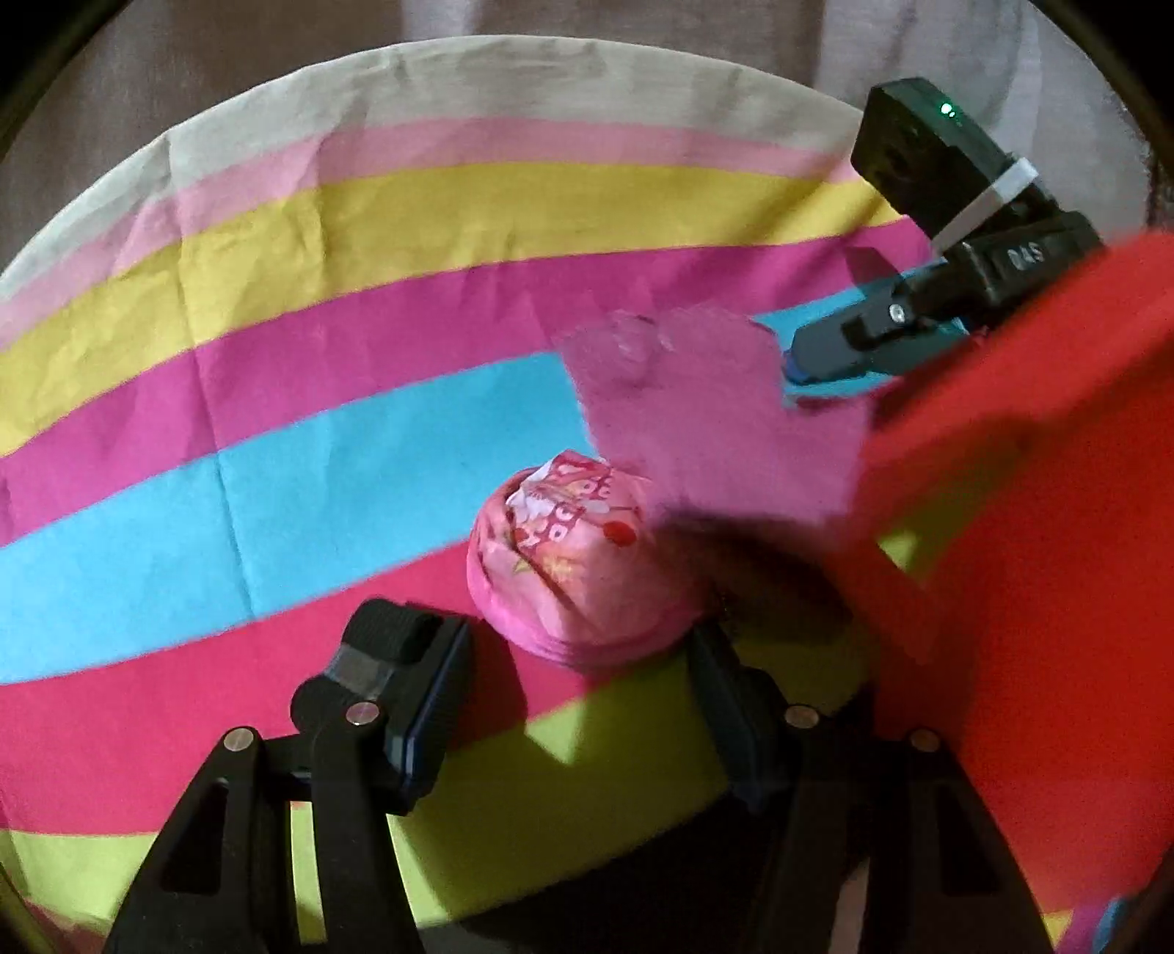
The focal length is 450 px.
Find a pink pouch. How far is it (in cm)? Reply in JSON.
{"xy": [564, 574], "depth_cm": 10.8}
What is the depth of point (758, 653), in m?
0.116
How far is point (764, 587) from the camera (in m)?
0.115
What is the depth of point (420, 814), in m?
0.087
